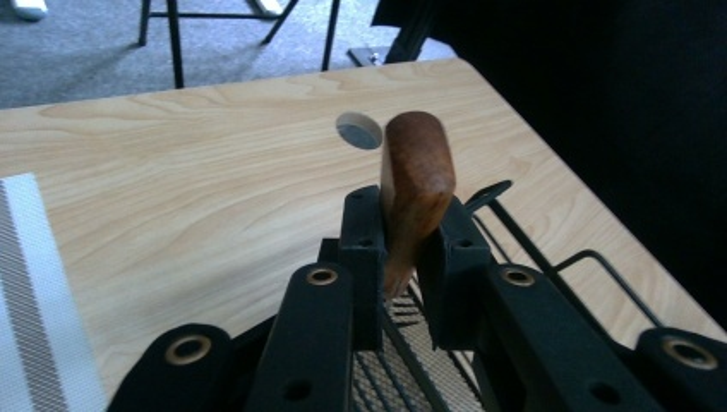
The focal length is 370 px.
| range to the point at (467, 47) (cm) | 143.2 |
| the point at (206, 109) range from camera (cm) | 30.8 |
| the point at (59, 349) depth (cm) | 18.6 |
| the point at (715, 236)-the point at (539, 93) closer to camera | point at (715, 236) |
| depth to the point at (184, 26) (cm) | 121.1 |
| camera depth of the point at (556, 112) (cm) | 119.4 |
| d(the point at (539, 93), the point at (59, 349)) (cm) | 135.6 |
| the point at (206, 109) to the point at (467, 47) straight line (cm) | 135.4 |
